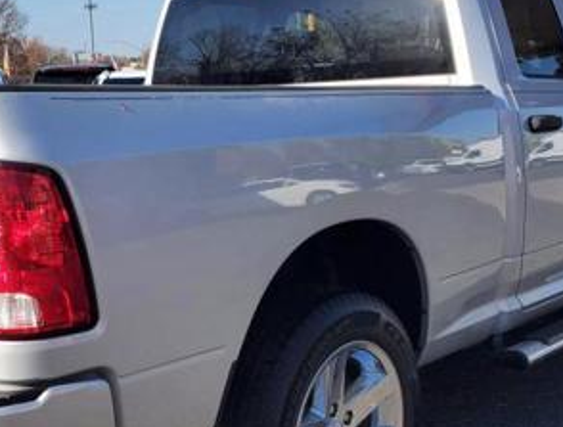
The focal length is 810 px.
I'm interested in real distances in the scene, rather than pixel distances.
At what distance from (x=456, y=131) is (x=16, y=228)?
1.78 metres

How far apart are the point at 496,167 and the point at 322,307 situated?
3.56 feet

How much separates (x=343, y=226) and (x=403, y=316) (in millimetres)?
578

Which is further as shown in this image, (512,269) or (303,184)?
(512,269)

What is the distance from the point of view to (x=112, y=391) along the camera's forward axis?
6.15ft

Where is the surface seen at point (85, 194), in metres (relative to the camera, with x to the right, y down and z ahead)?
(-0.44, -0.04, 1.78)

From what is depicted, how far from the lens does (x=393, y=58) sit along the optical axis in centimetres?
349

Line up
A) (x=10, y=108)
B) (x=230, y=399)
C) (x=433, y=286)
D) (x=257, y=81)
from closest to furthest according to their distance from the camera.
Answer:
(x=10, y=108) → (x=230, y=399) → (x=433, y=286) → (x=257, y=81)

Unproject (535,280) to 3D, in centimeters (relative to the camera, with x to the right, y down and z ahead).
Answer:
(107, 29, 359)

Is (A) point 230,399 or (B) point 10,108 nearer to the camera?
(B) point 10,108

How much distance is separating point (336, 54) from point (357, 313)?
145cm

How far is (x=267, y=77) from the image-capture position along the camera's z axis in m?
3.77

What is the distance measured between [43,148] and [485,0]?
2299 mm

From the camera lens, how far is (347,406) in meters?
2.62

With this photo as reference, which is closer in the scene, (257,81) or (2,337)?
(2,337)

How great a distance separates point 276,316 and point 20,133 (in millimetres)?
1034

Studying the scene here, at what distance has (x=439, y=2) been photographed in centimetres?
338

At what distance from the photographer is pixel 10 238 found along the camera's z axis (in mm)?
1739

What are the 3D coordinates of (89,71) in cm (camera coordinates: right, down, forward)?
(-266, -196, 1101)

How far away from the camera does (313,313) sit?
246 centimetres

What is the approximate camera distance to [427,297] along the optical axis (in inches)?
116

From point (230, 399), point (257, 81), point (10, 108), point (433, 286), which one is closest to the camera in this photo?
point (10, 108)

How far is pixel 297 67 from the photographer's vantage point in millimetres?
3679
